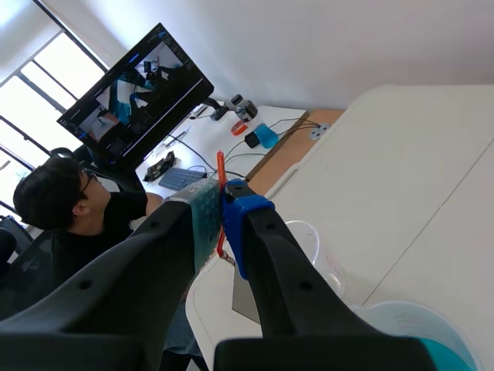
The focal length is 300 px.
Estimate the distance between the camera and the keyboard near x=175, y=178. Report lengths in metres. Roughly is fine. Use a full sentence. In this image, the depth of the keyboard near x=175, y=178 is roughly 1.5 metres.
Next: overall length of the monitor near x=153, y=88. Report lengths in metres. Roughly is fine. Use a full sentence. The physical length of the monitor near x=153, y=88 comes to roughly 0.6 metres.
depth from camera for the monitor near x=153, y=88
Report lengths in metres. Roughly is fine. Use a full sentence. The monitor near x=153, y=88 lies at roughly 1.4 metres from the camera.
